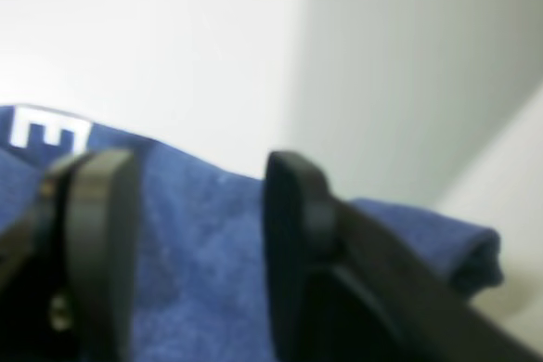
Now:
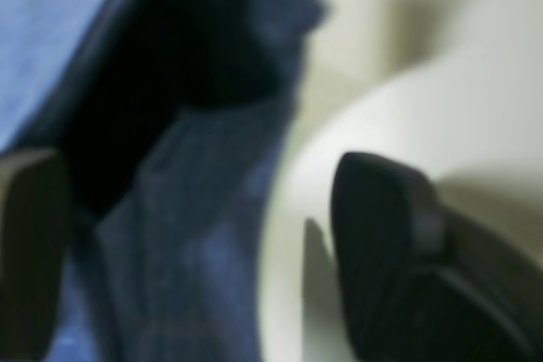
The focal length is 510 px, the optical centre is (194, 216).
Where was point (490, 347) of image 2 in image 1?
on the gripper
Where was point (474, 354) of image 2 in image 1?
on the gripper
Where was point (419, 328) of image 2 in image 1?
on the gripper
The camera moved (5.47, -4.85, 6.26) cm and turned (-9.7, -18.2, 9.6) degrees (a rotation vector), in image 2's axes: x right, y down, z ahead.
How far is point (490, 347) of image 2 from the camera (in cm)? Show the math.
In image 1: it moves with the camera, so can't triangulate
Depth ~ 6.4 cm
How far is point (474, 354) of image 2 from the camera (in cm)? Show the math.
In image 1: it moves with the camera, so can't triangulate
Depth ~ 6.8 cm
